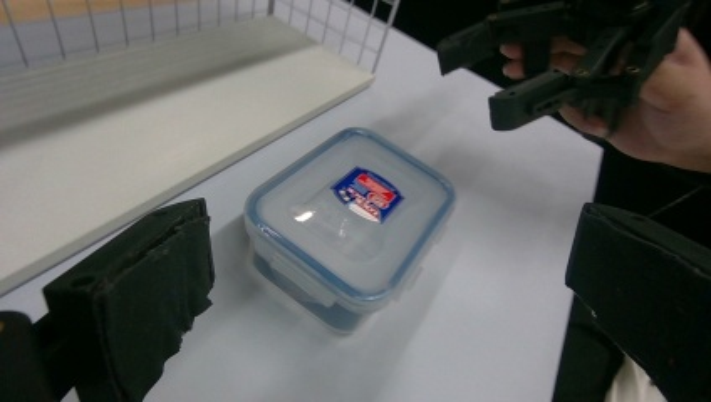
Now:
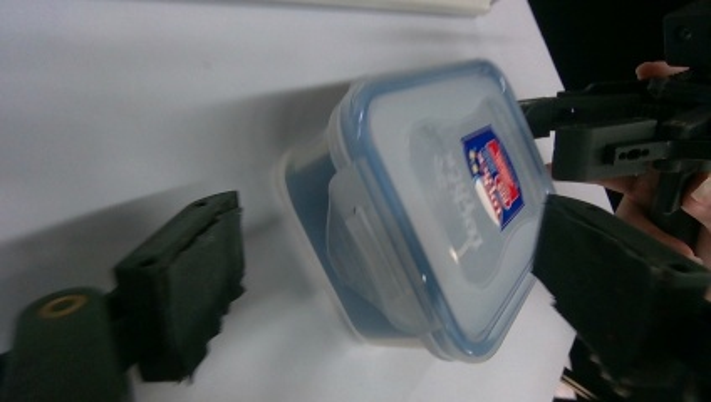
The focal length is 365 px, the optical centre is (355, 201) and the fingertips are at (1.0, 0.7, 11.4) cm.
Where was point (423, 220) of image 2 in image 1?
[309, 244]
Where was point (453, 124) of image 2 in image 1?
[323, 182]
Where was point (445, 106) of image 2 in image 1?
[313, 177]
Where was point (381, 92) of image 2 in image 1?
[264, 194]
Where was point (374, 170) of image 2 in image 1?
[269, 233]
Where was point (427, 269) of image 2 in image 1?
[321, 267]
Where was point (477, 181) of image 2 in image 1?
[350, 204]
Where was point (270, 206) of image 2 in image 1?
[251, 281]
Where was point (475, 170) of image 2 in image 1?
[347, 199]
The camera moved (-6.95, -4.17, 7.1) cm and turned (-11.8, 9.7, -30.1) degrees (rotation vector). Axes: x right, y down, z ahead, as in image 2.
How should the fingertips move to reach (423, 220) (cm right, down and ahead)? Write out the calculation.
In image 1: (309, 244)
Lens distortion: small
Without the rotation = (309, 244) rotated by (11.8, -9.7, 30.1) degrees = (250, 125)
Shift in x = 250 - 423 = -173 px
Pixels from centre = 250 - 355 = -105 px
Depth = (focal length · move right - pixels from centre · move ahead) / shift = (365 · (-6.95) - (-105) · 7.1) / (-173) = (-2536.75 - (-745.5)) / (-173) = -1791.25 / (-173) = 10.4 cm
Right of the camera = (x - centre x) · depth / focal length = (423 - 355) · 10.4 / 365 = 1.9 cm
Down from the camera = (y - centre y) · depth / focal length = (220 - 201) · 10.4 / 365 = 0.5 cm
Offset = (right, down, depth) - fingertips = (1.9, 0.5, 10.4) - (1.0, 0.7, 11.4) = (0.9, -0.2, -1.0) cm
Between the fingers? yes
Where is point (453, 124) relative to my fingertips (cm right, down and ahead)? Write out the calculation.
In image 1: (323, 182)
Lens distortion: small
Without the rotation = (323, 182) rotated by (11.8, -9.7, 30.1) degrees = (295, 75)
Shift in x = 295 - 453 = -158 px
Pixels from centre = 295 - 355 = -60 px
Depth = (focal length · move right - pixels from centre · move ahead) / shift = (365 · (-6.95) - (-60) · 7.1) / (-158) = (-2536.75 - (-426)) / (-158) = -2110.75 / (-158) = 13.4 cm
Right of the camera = (x - centre x) · depth / focal length = (453 - 355) · 13.4 / 365 = 3.6 cm
Down from the camera = (y - centre y) · depth / focal length = (124 - 201) · 13.4 / 365 = -2.8 cm
Offset = (right, down, depth) - fingertips = (3.6, -2.8, 13.4) - (1.0, 0.7, 11.4) = (2.6, -3.5, 2.0) cm
Between the fingers? no
